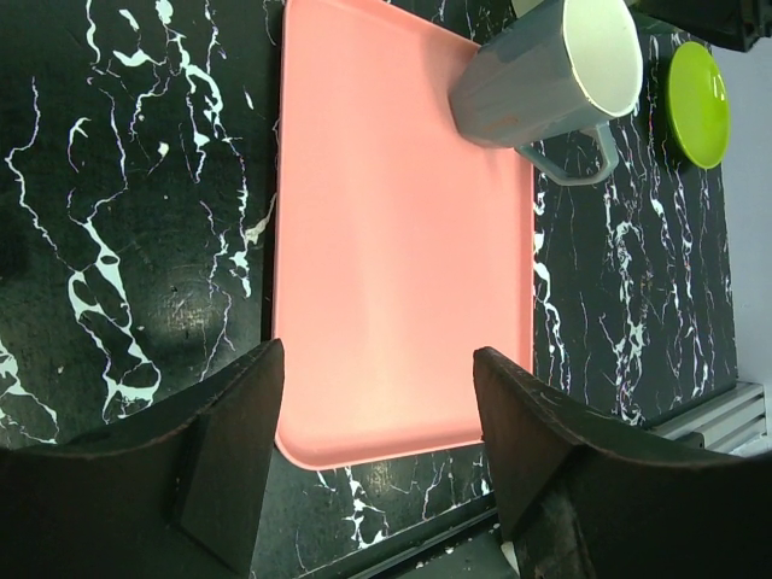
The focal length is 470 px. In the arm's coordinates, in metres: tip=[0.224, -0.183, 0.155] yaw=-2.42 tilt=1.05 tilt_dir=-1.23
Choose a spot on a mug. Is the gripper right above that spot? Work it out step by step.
Mug: pixel (561, 72)
Where the gripper would land: (243, 341)
Gap right in the picture ≈ 0.144 m
Gap up in the picture ≈ 0.157 m
Picture right, in the arm's axes = (cos(yaw), sin(yaw)) = (cos(-2.42), sin(-2.42)) = (-0.751, -0.661)
Picture up, in the arm's axes = (-sin(yaw), cos(yaw)) = (0.661, -0.751)
Move = gap right × picture right + gap up × picture up = 0.144 × (-0.751, -0.661) + 0.157 × (0.661, -0.751) = (-0.004, -0.213) m
New position = tip + move = (0.224, -0.183) + (-0.004, -0.213) = (0.220, -0.396) m
Distance to move = √((-0.004)² + (-0.213)²) = 0.213 m
Lined up (within 0.02 m)? 0.213 ≥ 0.02, so no
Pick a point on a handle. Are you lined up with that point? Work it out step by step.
Handle: pixel (601, 135)
Where the gripper would land: (243, 341)
Gap right in the picture ≈ 0.192 m
Gap up in the picture ≈ 0.133 m
Picture right, in the arm's axes = (cos(yaw), sin(yaw)) = (cos(-2.42), sin(-2.42)) = (-0.751, -0.661)
Picture up, in the arm's axes = (-sin(yaw), cos(yaw)) = (0.661, -0.751)
Move = gap right × picture right + gap up × picture up = 0.192 × (-0.751, -0.661) + 0.133 × (0.661, -0.751) = (-0.056, -0.227) m
New position = tip + move = (0.224, -0.183) + (-0.056, -0.227) = (0.168, -0.410) m
Distance to move = √((-0.056)² + (-0.227)²) = 0.234 m
Lined up (within 0.02 m)? 0.234 ≥ 0.02, so no
